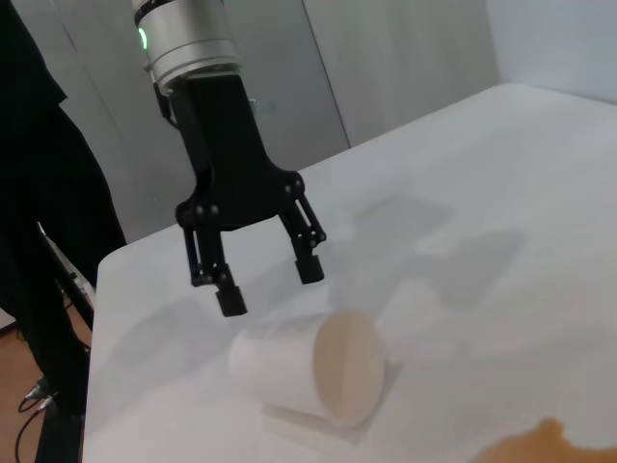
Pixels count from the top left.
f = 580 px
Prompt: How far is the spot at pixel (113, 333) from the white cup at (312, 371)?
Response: Around 300 millimeters

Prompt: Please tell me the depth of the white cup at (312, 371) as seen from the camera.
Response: Around 338 millimeters

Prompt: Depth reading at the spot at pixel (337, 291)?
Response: Around 510 millimeters

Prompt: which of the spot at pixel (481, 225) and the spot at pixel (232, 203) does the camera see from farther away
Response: The spot at pixel (481, 225)

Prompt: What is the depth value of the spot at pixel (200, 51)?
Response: Around 359 millimeters

